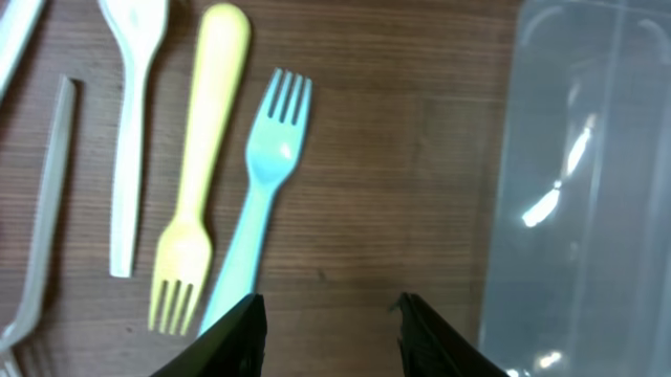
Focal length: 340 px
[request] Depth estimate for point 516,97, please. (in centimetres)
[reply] 19.4 cm
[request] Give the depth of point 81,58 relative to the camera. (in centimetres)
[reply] 15.8 cm
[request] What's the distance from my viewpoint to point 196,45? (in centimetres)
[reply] 16.5 cm
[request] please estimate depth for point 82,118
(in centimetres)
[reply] 16.1 cm
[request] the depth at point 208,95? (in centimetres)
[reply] 16.5 cm
